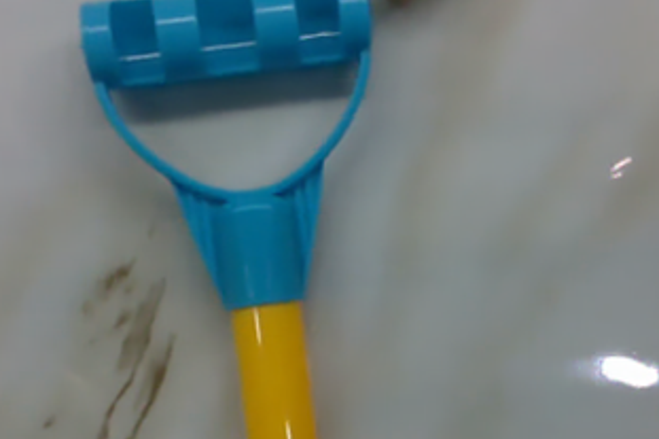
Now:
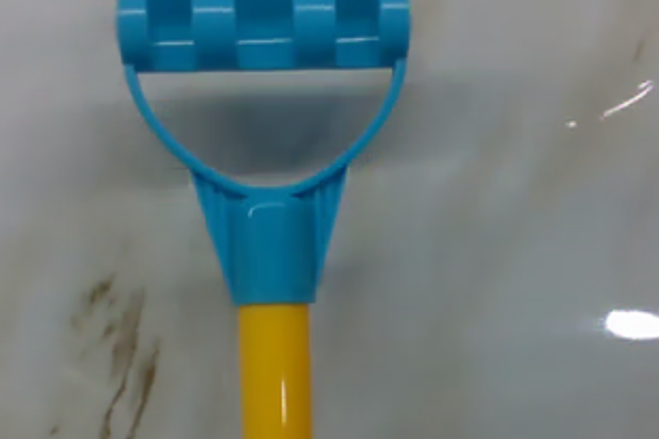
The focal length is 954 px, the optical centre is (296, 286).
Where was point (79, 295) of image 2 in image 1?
[93, 280]
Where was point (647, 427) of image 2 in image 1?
out of view
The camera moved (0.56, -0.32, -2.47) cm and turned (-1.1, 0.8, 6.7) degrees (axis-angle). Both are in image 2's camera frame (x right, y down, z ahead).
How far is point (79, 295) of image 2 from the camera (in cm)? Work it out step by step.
In image 1: (93, 280)
Lens distortion: small
With the camera's turn undone = (93, 280) rotated by (1.1, -0.8, -6.7) degrees = (79, 286)
Disparity in y = 286 - 295 = -9 px, too small to triangulate
Depth: about 29.0 cm
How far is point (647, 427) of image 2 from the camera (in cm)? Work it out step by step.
In image 1: out of view, so can't triangulate
Depth: about 29.3 cm
